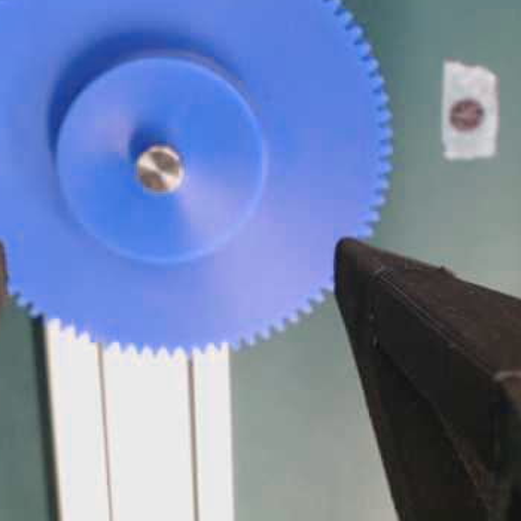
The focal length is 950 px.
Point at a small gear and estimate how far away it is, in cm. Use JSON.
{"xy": [304, 165], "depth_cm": 26.3}
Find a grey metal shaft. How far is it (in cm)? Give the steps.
Location: (158, 168)
Endpoints: (137, 168), (183, 168)
Apparent size = 183 - 137 = 46 px
Real size ≈ 1.2 cm
Distance from the camera = focal length * real size / apparent size = 950 * 1.2 / 46 = 24.8 cm
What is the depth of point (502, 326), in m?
0.11
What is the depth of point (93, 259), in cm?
27.3
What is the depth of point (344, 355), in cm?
35.5
